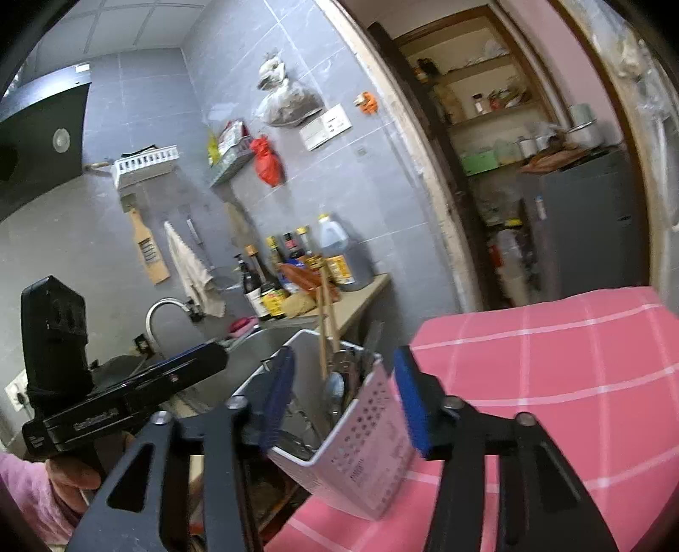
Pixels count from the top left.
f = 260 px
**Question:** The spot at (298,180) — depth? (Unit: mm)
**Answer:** Approximately 836 millimetres

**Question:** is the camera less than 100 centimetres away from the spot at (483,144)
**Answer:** Nope

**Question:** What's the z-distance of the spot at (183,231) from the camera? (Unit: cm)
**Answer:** Approximately 83.0 centimetres

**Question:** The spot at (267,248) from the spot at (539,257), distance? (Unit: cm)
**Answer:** Approximately 140.8 centimetres

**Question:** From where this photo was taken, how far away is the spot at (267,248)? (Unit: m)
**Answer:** Approximately 1.047 metres

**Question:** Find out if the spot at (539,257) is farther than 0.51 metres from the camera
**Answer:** Yep

